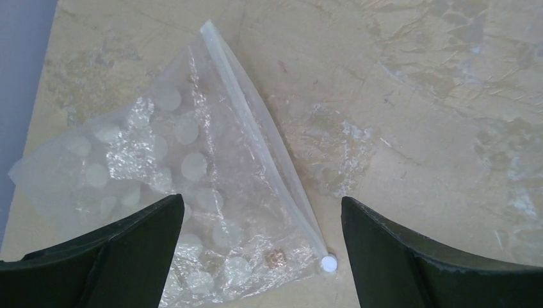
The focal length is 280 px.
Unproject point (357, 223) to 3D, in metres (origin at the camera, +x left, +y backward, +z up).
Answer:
(-0.035, -0.117, -0.029)

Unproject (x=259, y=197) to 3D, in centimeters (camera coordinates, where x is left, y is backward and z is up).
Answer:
(1.6, -29.1, -4.5)

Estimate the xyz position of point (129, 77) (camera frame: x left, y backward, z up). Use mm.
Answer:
(164, -310, 88)

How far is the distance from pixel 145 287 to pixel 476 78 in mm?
296

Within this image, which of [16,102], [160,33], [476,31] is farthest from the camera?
[16,102]

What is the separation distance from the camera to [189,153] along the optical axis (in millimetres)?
302

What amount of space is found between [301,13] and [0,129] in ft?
1.240

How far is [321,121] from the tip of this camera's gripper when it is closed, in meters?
0.148

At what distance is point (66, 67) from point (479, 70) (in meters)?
0.440

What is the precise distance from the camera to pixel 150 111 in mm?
302

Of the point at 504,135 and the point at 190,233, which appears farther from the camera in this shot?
the point at 190,233

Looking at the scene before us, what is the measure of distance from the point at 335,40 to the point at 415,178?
15.3 cm

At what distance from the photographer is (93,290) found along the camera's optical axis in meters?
0.073

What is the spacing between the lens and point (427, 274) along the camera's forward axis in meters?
0.065

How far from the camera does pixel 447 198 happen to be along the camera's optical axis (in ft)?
0.843

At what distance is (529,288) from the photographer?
42mm

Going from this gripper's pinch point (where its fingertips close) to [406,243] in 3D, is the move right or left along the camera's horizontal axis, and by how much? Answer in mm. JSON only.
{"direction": "right", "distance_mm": 48}

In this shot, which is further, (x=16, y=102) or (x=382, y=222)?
(x=16, y=102)

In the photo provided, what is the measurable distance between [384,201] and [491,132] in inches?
4.43

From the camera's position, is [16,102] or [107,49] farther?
[16,102]

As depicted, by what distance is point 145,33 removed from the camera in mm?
303

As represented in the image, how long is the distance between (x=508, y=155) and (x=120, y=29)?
0.414 m

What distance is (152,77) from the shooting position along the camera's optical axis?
0.999ft

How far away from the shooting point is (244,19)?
11.12 inches

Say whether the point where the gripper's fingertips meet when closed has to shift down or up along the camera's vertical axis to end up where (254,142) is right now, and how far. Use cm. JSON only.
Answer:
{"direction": "up", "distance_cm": 3.8}

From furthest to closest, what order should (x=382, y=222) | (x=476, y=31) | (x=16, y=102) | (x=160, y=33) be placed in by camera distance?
(x=16, y=102) → (x=160, y=33) → (x=476, y=31) → (x=382, y=222)

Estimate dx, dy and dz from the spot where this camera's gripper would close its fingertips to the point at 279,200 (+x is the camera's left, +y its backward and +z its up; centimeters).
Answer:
(-1.2, -13.9, -2.2)
